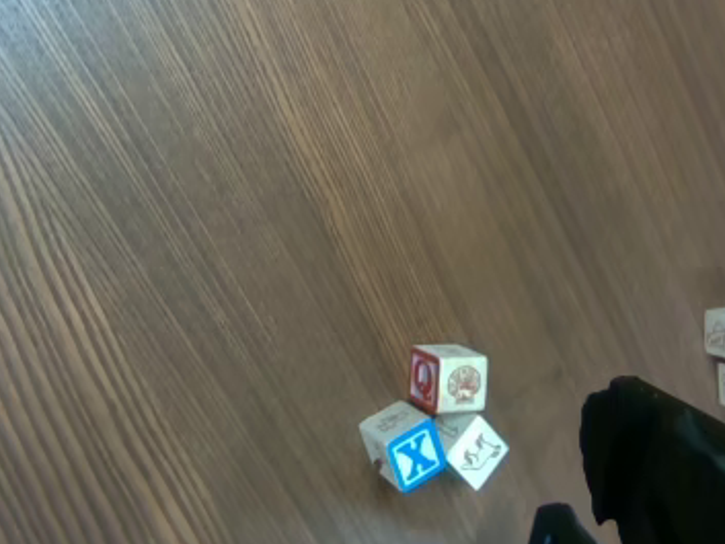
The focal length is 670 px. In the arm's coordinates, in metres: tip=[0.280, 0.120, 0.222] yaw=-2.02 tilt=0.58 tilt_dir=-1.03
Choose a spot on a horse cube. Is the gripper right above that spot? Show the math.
Horse cube: at (399, 434)
Going straight down, the gripper lands at: (106, 257)
Offset right in the picture ≈ 0.145 m
Offset up in the picture ≈ -0.092 m
Picture right, in the arm's axes = (cos(yaw), sin(yaw)) = (cos(-2.02), sin(-2.02)) = (-0.434, -0.901)
Picture up, in the arm's axes = (-sin(yaw), cos(yaw)) = (0.901, -0.434)
Move = offset right × picture right + offset up × picture up = 0.145 × (-0.434, -0.901) + (-0.092) × (0.901, -0.434) = (-0.146, -0.091) m
Goal = tip + move = (0.280, 0.120) + (-0.146, -0.091) = (0.134, 0.029) m
Length of the move = √((-0.146)² + (-0.091)²) = 0.172 m
Lined up (within 0.02 m)? 0.172 ≥ 0.02, so no
